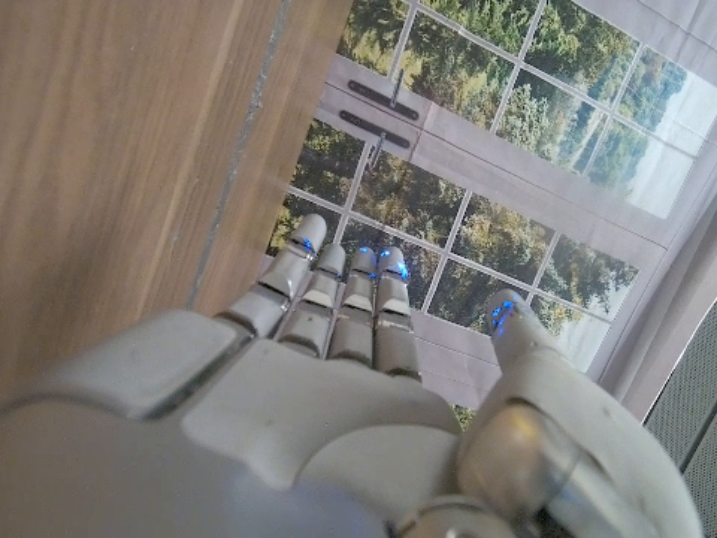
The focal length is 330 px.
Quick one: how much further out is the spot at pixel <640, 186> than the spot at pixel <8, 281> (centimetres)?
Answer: The spot at pixel <640, 186> is farther by 40.6 centimeters.
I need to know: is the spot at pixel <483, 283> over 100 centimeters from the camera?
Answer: no
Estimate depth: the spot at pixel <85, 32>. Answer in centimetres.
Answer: Close to 15.2 centimeters.
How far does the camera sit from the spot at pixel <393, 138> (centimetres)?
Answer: Roughly 57.0 centimeters.
